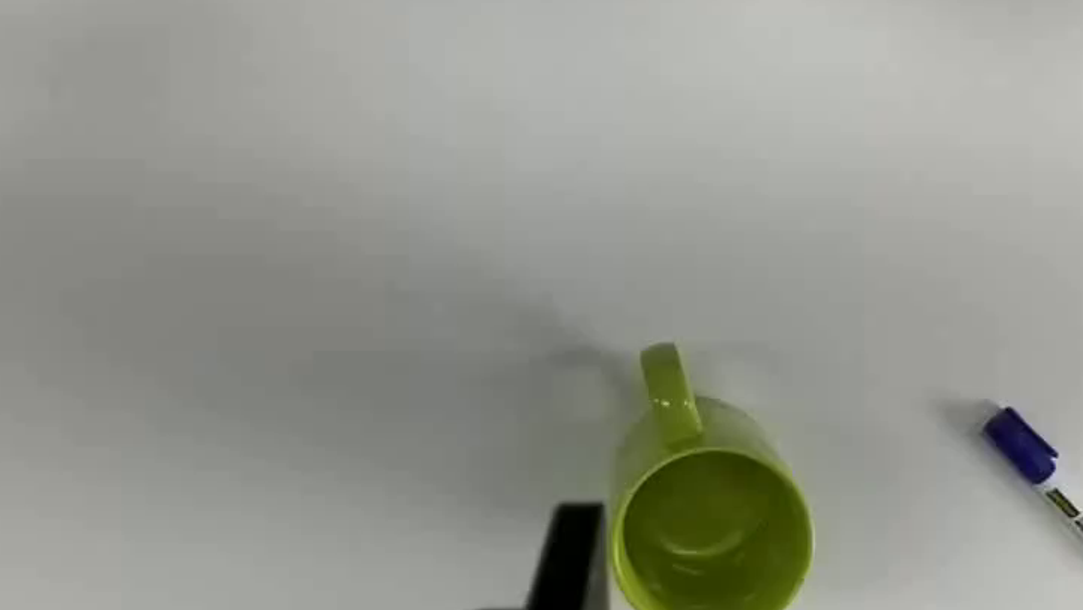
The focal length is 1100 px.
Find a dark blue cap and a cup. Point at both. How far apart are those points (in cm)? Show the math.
Dark blue cap: pixel (1019, 442), depth: about 54.0 cm
Cup: pixel (706, 498), depth: about 53.7 cm
Difference in the image plane: about 15.6 cm
Depth difference = 54.0 - 53.7 = 0.3 cm
Total distance = sqrt(difference in the image plane^2 + depth difference^2) = sqrt(15.6^2 + 0.3^2) = 15.6 cm
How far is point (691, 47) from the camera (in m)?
0.497
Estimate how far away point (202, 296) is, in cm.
50.5
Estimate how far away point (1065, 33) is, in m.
0.509
